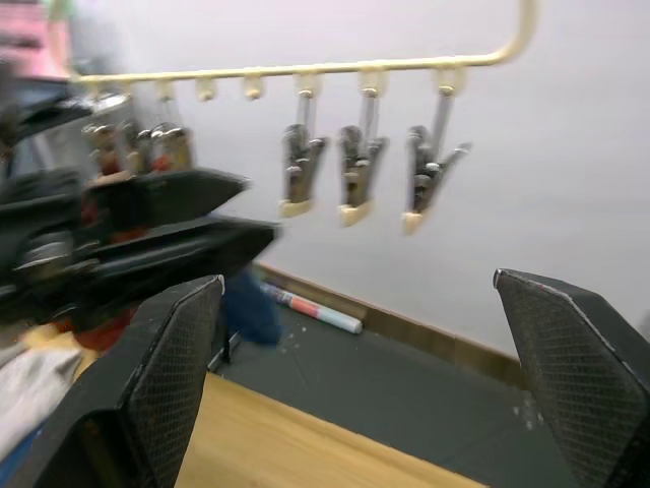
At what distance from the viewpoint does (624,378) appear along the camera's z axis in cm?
6.1

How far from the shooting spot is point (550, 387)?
8.0 centimetres

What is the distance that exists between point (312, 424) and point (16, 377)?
0.933 feet

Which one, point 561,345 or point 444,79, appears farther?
point 444,79

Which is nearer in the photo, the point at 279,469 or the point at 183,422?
the point at 183,422

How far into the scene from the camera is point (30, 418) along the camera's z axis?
1.107 feet

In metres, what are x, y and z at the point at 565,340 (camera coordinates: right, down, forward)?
(0.046, 0.019, 0.075)

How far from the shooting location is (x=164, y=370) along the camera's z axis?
69mm

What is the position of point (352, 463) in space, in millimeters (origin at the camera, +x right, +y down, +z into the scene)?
(22, 191, 337)

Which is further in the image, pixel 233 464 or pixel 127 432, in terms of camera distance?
pixel 233 464

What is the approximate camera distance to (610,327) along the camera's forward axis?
0.225ft

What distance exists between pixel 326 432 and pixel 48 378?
0.881 ft

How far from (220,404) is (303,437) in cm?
8.6

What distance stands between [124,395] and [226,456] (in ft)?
1.067

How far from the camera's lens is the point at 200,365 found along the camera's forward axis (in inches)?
3.40

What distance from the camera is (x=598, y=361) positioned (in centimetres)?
6.6

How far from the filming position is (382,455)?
0.345 meters
